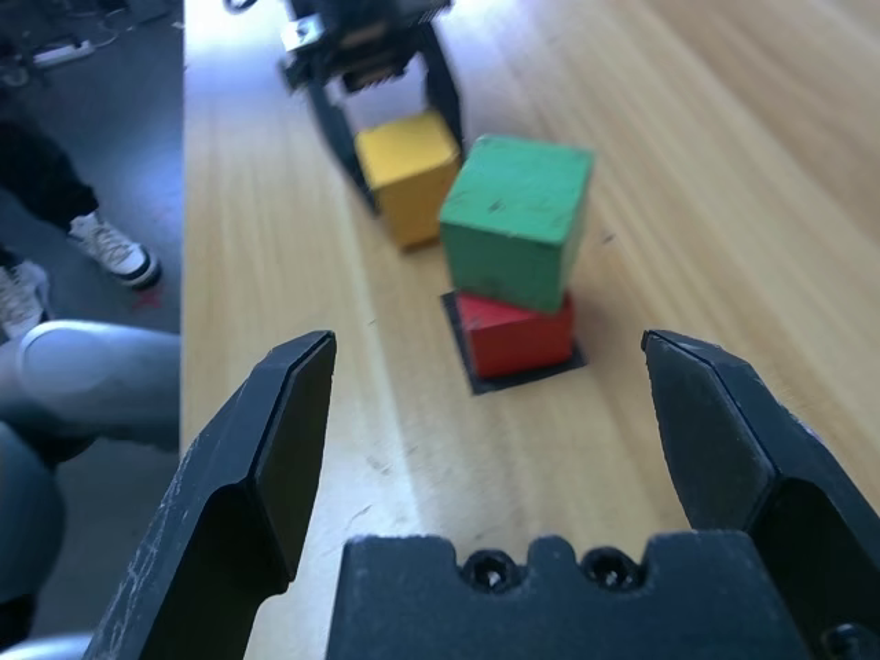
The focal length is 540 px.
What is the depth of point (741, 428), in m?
0.08
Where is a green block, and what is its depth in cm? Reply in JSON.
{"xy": [512, 213], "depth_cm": 16.9}
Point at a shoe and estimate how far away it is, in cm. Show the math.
Position in the image: (124, 257)
Edges: (76, 218), (154, 282)
Size in the image = √((154 − 76)² + (282 − 218)²) = 101 px
Actual size ≈ 25.6 cm
Depth = focal length × actual size / size in the image = 540 × 25.6 / 101 = 136.9 cm
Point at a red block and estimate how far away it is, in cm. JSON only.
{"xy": [512, 340], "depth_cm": 20.8}
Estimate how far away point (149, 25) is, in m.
2.13
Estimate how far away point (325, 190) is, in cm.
30.3
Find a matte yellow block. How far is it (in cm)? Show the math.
Position in the image: (410, 161)
Edges: (397, 121), (436, 237)
Size in the image = √((436 − 397)² + (237 − 121)²) = 122 px
Actual size ≈ 5.8 cm
Depth = focal length × actual size / size in the image = 540 × 5.8 / 122 = 25.7 cm
